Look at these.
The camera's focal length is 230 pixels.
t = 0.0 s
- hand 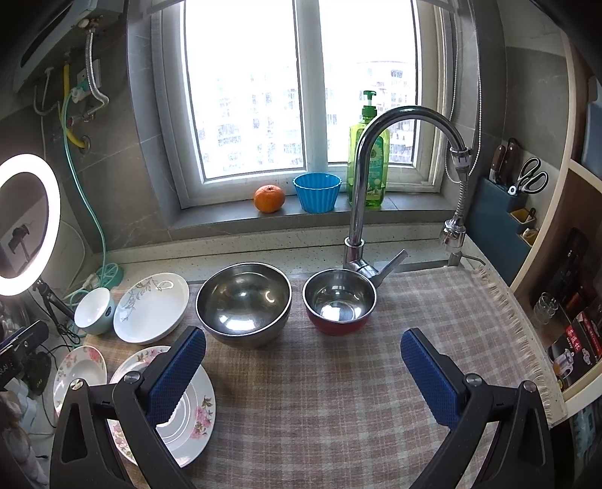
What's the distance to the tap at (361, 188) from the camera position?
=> 0.336 meters or so.
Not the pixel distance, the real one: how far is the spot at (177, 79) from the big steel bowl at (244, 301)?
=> Roughly 0.572 meters.
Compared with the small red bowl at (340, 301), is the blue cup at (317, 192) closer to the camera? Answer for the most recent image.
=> No
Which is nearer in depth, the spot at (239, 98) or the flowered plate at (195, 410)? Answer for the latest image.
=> The flowered plate at (195, 410), I think.
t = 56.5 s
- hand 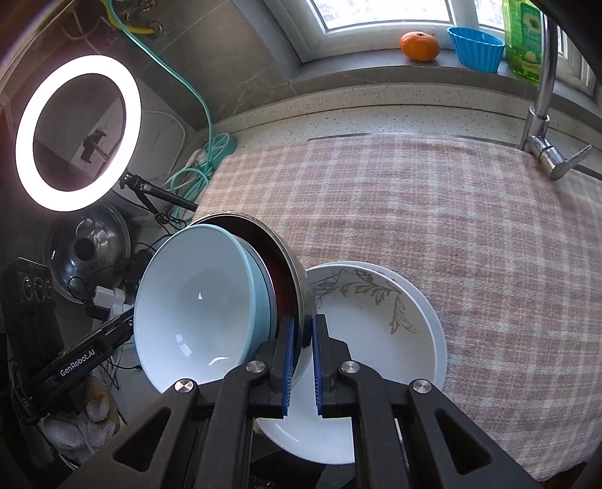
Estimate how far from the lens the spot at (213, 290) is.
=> Approximately 0.148 meters.
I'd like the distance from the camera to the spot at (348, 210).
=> 0.282 meters or so.
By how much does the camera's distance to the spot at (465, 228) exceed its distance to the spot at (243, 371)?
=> Around 0.133 meters, I think.
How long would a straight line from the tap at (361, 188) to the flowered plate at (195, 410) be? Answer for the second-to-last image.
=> Straight line: 0.400 meters.
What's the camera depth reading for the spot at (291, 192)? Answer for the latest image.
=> About 0.332 meters from the camera.
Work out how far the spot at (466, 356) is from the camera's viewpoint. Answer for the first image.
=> I'd estimate 0.290 meters.
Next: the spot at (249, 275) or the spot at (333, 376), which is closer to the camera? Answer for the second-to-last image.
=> Pretty sure it's the spot at (333, 376).
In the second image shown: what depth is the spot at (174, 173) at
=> It's roughly 0.541 meters from the lens.
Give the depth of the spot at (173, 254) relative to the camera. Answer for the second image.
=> Looks like 0.149 meters.
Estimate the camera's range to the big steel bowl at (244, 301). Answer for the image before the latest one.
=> Close to 0.368 meters.
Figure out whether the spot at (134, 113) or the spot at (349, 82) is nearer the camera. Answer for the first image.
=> The spot at (134, 113), it seems.
